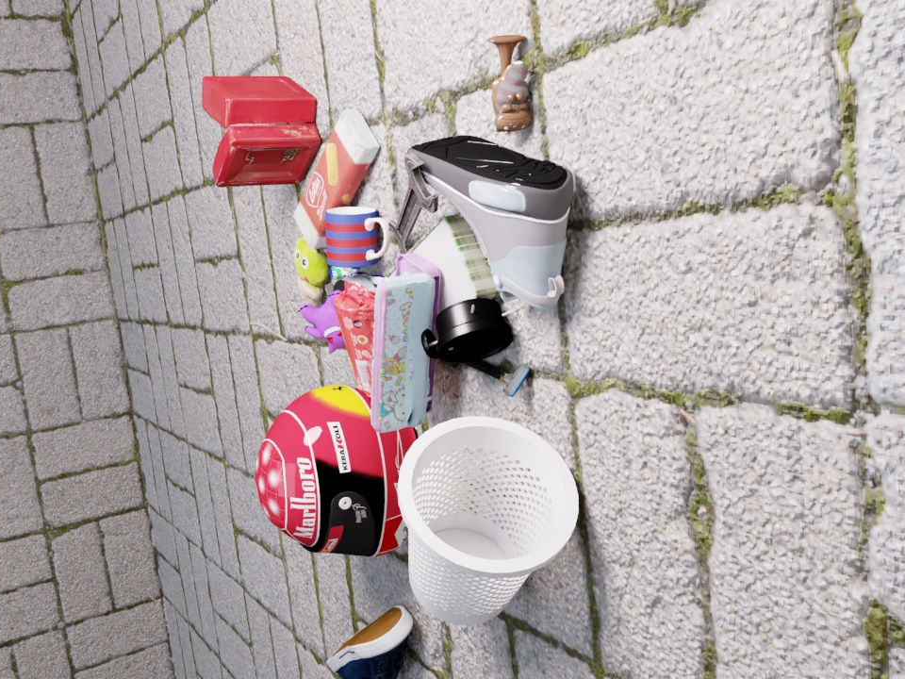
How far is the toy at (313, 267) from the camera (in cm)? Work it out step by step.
Edge pixels: (303, 236), (316, 306)
Physical size ~ 11.8 cm
Size in pixels = sqrt((316 - 303)**2 + (306 - 236)**2) = 71 px
Focal length ~ 870 px
Depth = focal length * physical size / size in pixels = 870 * 11.8 / 71 = 144.6 cm
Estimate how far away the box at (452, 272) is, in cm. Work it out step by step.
Edge pixels: (433, 228), (496, 298)
Physical size ~ 11.9 cm
Size in pixels = sqrt((496 - 433)**2 + (298 - 228)**2) = 94 px
Depth = focal length * physical size / size in pixels = 870 * 11.9 / 94 = 110.1 cm
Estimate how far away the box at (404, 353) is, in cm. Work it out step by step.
Edge pixels: (410, 253), (398, 430)
Physical size ~ 22.1 cm
Size in pixels = sqrt((410 - 398)**2 + (430 - 253)**2) = 177 px
Depth = focal length * physical size / size in pixels = 870 * 22.1 / 177 = 108.6 cm
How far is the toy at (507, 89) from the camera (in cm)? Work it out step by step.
Edge pixels: (506, 35), (513, 131)
Physical size ~ 10.2 cm
Size in pixels = sqrt((513 - 506)**2 + (131 - 35)**2) = 96 px
Depth = focal length * physical size / size in pixels = 870 * 10.2 / 96 = 92.4 cm
